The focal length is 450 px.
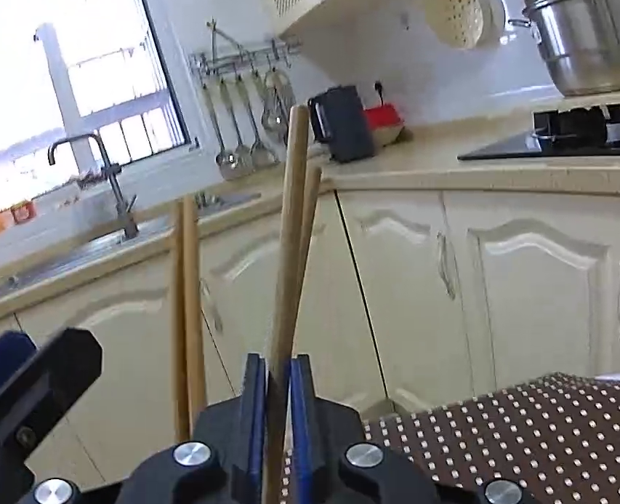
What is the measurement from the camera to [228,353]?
1.091m

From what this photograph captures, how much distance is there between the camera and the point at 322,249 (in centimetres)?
117.6

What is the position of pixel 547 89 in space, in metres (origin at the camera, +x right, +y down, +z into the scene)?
(0.676, -0.454, 1.074)

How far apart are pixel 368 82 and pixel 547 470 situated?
1.749 metres

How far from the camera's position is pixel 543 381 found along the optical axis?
309mm

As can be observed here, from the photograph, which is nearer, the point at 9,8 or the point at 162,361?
the point at 162,361

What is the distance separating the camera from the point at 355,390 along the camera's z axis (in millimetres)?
1294

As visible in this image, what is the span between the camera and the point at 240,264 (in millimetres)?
1086

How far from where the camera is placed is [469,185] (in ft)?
2.431

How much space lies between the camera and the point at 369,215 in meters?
1.080

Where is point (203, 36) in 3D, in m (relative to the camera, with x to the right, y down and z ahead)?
(-0.391, -0.816, 1.514)

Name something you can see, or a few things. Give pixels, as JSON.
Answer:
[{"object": "single chopstick", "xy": [286, 258]}, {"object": "sink", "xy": [100, 251]}]

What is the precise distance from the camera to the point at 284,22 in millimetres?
1534

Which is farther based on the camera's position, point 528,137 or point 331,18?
point 331,18

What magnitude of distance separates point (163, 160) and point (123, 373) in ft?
2.731

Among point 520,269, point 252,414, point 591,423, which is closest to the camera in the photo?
point 252,414

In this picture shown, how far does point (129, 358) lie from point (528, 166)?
924 mm

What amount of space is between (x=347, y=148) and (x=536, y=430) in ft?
3.866
